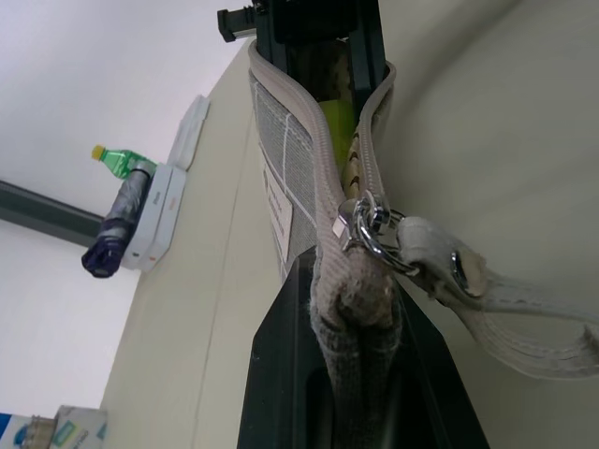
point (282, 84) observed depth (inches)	4.7
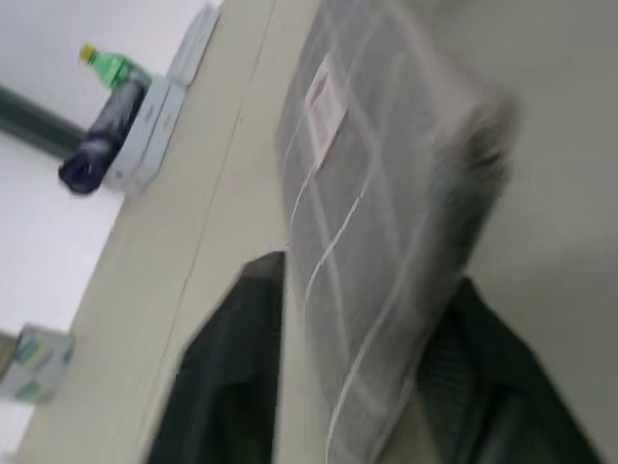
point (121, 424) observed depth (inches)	11.3
